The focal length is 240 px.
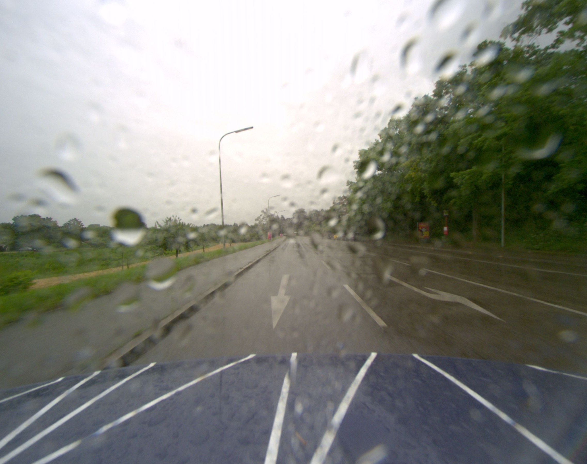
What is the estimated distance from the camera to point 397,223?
42.2 meters

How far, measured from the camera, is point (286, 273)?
9.50 metres

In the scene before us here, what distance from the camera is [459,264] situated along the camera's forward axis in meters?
10.4

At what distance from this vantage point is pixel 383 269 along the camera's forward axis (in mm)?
9836

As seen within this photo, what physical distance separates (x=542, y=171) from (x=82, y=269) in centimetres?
5024

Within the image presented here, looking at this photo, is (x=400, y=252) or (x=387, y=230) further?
(x=387, y=230)

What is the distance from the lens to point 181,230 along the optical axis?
3233 centimetres

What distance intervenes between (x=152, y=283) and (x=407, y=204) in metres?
27.4

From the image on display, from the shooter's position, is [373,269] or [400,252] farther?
[400,252]

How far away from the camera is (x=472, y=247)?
729 inches

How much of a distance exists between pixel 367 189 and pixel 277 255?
13.3 meters

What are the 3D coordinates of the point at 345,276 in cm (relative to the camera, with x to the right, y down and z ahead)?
(187, 160, 844)

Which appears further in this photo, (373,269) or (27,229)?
(27,229)

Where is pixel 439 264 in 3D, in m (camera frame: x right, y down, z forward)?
(6.47, 1.46, 10.35)

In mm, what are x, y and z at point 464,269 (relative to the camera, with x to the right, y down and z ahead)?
(6731, 1477, 9224)

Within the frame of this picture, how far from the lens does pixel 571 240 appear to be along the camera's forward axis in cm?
1295

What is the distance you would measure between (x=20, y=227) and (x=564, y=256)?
11849 cm

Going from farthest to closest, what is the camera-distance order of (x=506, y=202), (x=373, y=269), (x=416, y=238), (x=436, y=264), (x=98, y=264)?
(x=98, y=264) → (x=416, y=238) → (x=506, y=202) → (x=436, y=264) → (x=373, y=269)

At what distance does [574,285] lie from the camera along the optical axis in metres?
6.24

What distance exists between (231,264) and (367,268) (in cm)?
638

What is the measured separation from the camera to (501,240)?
59.6 feet

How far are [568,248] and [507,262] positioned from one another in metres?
4.96

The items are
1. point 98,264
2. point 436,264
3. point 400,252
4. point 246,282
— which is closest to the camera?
point 246,282
